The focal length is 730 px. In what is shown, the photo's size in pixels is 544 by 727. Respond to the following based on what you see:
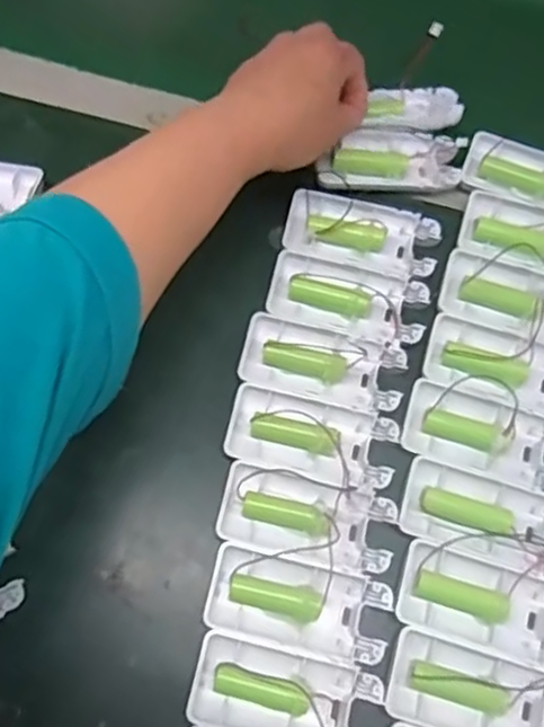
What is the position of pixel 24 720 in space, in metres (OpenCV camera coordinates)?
(-0.127, 0.182, 0.369)

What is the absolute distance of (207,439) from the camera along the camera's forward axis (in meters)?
0.419

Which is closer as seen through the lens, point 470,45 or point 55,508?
point 55,508

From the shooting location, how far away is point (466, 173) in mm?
493

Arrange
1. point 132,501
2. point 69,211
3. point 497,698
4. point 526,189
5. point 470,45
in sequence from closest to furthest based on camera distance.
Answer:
1. point 69,211
2. point 497,698
3. point 132,501
4. point 526,189
5. point 470,45

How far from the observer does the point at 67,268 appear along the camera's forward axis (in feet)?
0.982

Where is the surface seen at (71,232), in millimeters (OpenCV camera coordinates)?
(-85, -55, 306)

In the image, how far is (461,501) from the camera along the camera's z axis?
411mm

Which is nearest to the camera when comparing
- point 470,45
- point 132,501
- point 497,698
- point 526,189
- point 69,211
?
point 69,211

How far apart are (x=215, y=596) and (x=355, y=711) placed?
3.58 inches

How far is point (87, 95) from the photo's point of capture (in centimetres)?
51.5

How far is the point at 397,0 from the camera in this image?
578mm

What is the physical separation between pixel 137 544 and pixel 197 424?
0.075 m

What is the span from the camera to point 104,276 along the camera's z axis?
1.018 feet

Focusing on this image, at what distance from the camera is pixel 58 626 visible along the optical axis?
1.261 ft

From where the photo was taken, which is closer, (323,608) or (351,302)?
(323,608)

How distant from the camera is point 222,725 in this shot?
1.194 ft

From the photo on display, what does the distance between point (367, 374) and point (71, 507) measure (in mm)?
189

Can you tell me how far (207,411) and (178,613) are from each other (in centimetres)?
11.1

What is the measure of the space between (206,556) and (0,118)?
0.316m

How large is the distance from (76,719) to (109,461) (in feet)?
0.442

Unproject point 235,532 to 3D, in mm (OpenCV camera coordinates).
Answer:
(-20, 92, 397)

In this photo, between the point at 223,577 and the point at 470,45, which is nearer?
the point at 223,577
